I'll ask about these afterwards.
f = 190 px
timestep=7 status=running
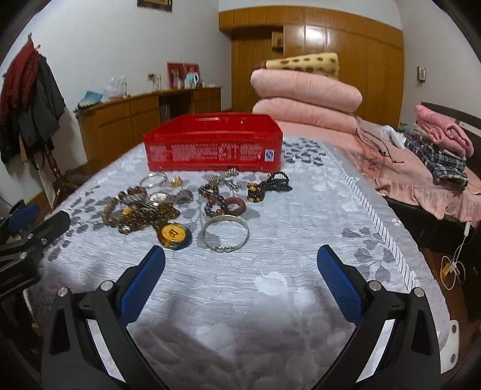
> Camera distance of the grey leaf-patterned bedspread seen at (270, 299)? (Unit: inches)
The depth is 4.9 inches.
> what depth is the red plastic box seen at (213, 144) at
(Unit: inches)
Looks like 11.3 inches.
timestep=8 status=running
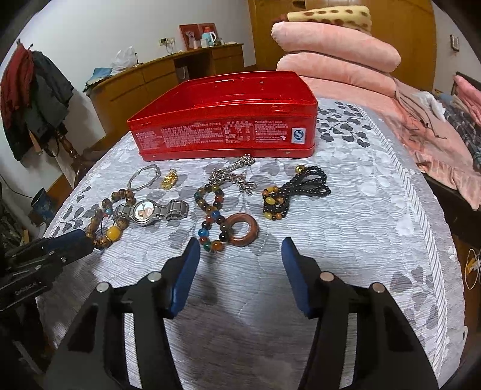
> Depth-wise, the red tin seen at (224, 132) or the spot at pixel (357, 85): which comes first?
The red tin seen at (224, 132) is nearer.
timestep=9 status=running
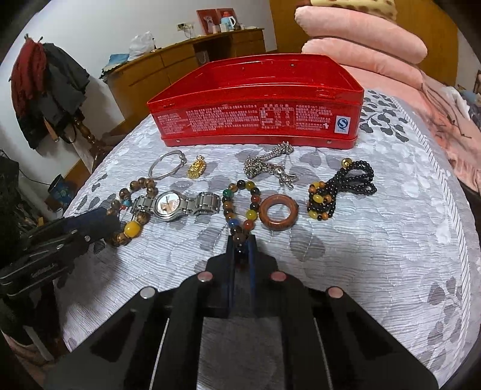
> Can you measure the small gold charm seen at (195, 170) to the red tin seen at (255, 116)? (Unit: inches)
Somewhere around 3.2 inches.
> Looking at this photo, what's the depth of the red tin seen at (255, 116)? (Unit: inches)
I'd say 6.7 inches.
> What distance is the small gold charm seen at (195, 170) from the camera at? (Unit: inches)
Roughly 7.2 inches.
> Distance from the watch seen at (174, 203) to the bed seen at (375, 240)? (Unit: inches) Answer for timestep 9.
Roughly 6.6 inches.
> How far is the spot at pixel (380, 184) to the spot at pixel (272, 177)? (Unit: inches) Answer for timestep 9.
It comes to 4.1 inches.
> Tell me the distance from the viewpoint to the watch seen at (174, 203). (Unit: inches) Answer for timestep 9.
6.1 inches from the camera.
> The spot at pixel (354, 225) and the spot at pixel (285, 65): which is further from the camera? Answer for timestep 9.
Probably the spot at pixel (285, 65).
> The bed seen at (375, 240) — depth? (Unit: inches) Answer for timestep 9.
It's roughly 4.2 inches from the lens.
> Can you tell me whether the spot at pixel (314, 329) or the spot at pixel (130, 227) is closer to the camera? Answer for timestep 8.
The spot at pixel (314, 329) is nearer the lens.
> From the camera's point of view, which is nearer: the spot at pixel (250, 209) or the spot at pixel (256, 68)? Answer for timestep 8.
Looks like the spot at pixel (250, 209).
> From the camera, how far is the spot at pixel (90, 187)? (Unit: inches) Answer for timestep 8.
I'd estimate 8.9 inches.
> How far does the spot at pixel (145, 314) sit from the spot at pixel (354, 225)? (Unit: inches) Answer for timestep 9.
Somewhere around 5.5 inches.
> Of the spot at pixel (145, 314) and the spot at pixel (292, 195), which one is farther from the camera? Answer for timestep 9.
That would be the spot at pixel (292, 195).
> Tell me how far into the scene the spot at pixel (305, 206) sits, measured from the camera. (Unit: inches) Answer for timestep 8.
Somewhere near 6.3 inches.
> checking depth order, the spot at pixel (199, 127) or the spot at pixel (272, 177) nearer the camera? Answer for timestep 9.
That's the spot at pixel (272, 177).
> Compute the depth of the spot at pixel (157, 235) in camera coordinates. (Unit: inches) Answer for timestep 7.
Its depth is about 6.9 inches.
